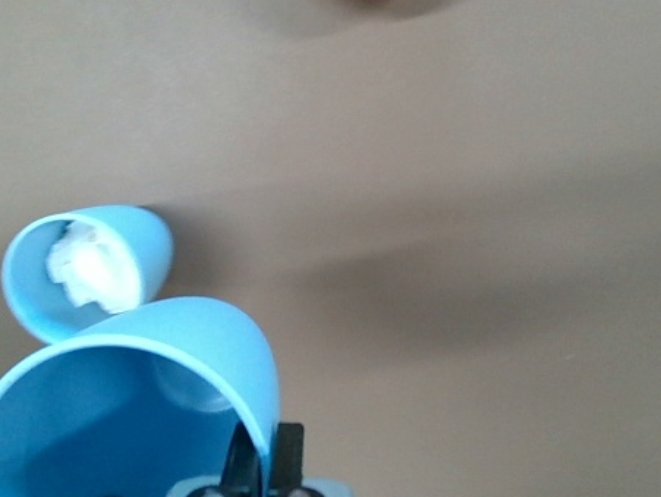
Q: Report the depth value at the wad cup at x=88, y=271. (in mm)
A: 357
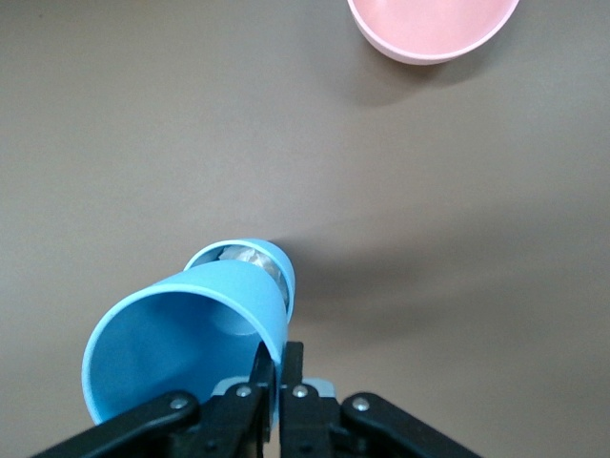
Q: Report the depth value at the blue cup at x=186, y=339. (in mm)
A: 215
